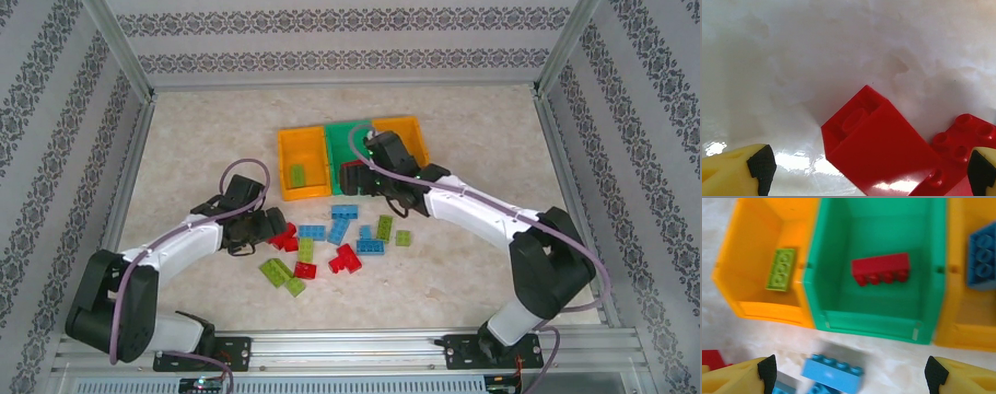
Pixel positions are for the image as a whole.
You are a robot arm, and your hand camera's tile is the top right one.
Measured from the fingertips, the smooth red brick at pixel 879,147 is 10 mm away.
